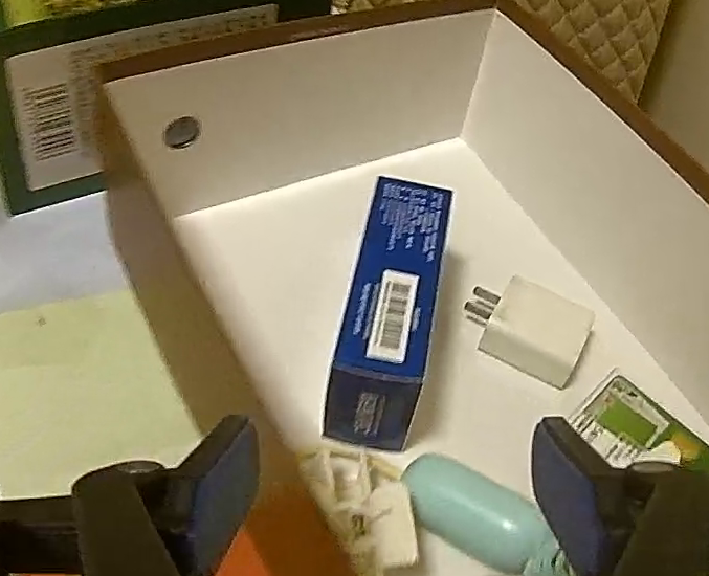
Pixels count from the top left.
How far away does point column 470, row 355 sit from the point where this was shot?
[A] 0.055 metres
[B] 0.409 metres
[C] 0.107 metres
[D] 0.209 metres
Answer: B
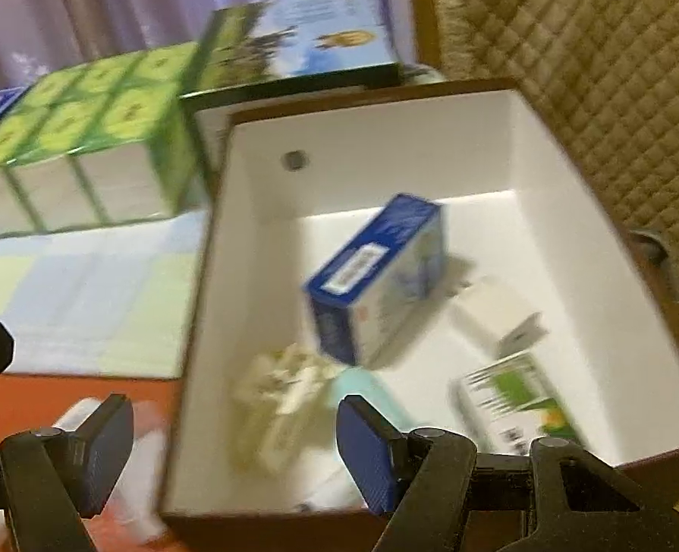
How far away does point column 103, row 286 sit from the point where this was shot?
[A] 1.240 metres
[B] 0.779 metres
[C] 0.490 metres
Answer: C
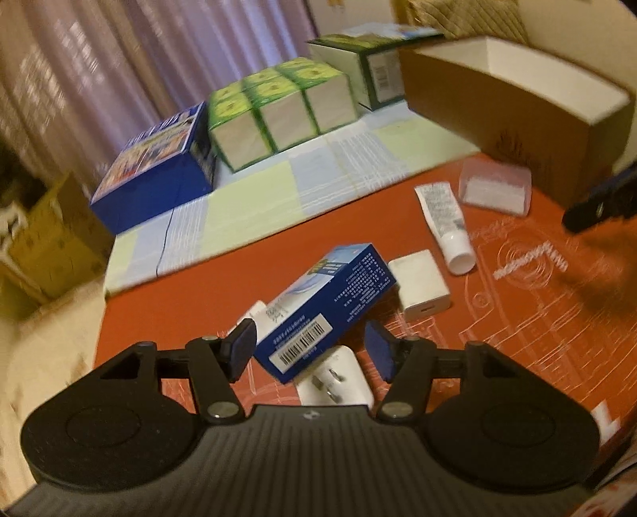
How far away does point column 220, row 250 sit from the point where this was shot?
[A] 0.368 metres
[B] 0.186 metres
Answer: A
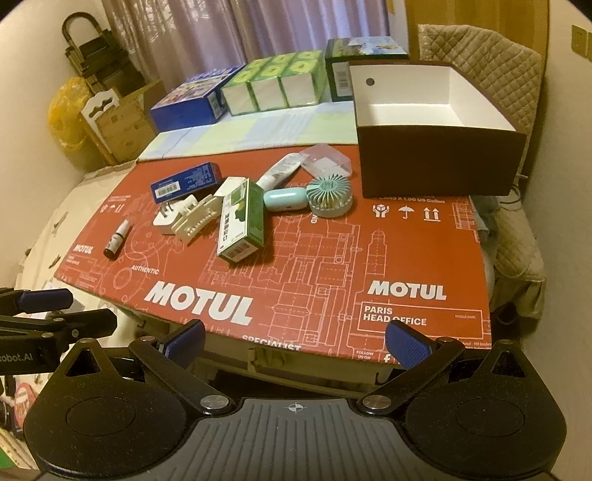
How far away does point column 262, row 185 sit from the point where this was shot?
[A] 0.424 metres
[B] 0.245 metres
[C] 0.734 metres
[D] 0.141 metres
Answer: A
